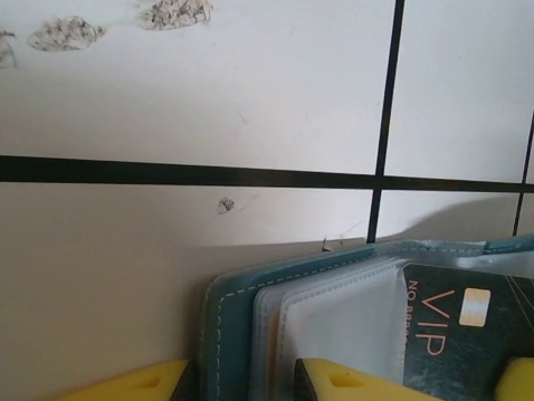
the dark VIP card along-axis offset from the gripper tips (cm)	3
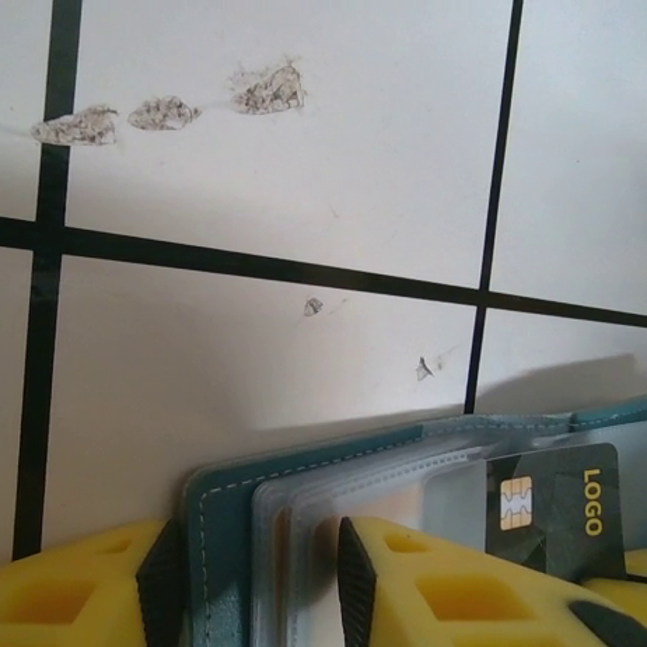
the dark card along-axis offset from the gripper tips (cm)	3
